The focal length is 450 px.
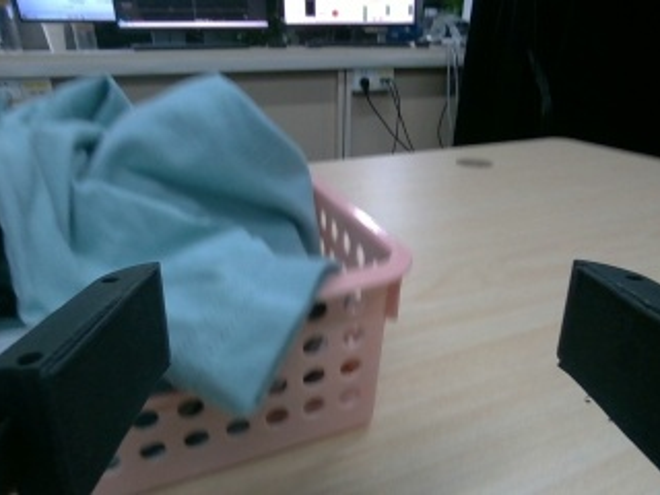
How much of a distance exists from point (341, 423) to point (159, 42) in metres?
1.869

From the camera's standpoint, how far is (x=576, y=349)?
90 millimetres

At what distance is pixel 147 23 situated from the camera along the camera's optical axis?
65.28 inches

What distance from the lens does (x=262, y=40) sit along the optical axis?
1831mm

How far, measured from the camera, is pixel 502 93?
1494 mm

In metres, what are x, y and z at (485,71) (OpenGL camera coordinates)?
(0.531, 0.602, -1.522)

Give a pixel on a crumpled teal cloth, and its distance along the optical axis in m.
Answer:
(147, 196), 0.179 m

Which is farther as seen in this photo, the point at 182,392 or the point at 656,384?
the point at 182,392

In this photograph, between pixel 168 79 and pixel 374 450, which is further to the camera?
pixel 168 79

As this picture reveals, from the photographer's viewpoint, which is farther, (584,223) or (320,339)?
(584,223)

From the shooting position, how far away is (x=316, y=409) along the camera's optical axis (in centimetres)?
17.7

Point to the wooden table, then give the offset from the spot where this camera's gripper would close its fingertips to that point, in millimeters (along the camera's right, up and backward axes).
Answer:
(533,236), offset (173, 17, -290)

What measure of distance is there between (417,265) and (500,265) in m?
0.065

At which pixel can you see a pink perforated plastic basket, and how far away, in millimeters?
(345, 341), 165 millimeters

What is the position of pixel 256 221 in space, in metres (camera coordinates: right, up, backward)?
(-0.033, 0.012, -0.203)

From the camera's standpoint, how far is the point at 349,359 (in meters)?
0.173

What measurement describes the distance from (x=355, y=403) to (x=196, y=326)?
87 millimetres

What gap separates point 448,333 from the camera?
266 mm

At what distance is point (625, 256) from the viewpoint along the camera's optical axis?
1.206ft
